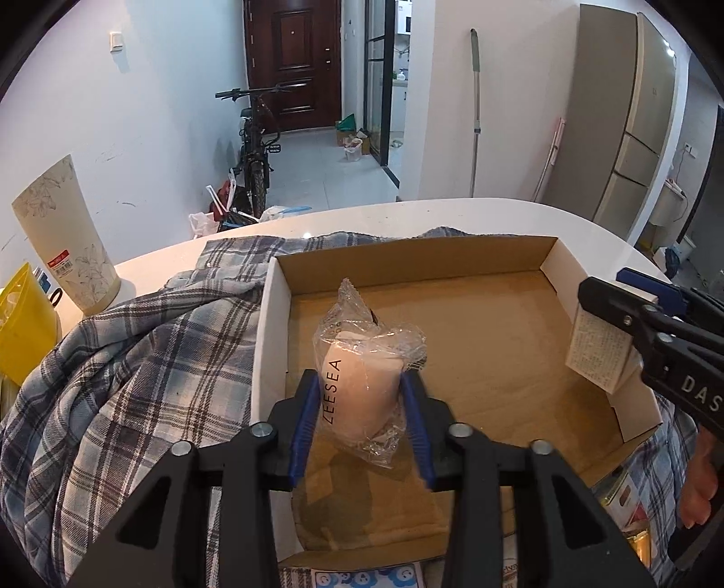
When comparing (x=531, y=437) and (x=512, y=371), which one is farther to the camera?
(x=512, y=371)

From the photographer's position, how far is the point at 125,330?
147mm

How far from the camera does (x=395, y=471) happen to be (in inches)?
5.09

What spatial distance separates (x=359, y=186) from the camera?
1.964 m

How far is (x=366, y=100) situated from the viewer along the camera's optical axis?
2.177 m

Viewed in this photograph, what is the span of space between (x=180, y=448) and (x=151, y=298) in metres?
0.150

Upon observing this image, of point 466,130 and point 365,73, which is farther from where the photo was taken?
point 365,73

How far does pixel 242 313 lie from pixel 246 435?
14.0 cm

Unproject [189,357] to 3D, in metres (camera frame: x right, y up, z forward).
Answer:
(-0.121, -0.037, 0.167)

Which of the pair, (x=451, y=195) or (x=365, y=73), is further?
(x=365, y=73)

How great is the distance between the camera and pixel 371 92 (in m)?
2.020

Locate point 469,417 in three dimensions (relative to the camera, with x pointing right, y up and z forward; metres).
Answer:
(0.065, -0.067, 0.148)

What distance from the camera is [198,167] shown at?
1.349 meters

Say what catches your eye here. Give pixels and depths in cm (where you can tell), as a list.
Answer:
- cardboard tray (452, 266): 20.9 cm
- plastic-wrapped puff (362, 398): 10.7 cm
- tall patterned cup (64, 235)
- yellow container (22, 325)
- plaid shirt (135, 362): 14.6 cm

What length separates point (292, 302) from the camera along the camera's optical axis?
20.3cm

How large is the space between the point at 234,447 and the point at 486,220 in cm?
34.3

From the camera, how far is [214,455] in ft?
0.208

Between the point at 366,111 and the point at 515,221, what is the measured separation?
104.84 inches
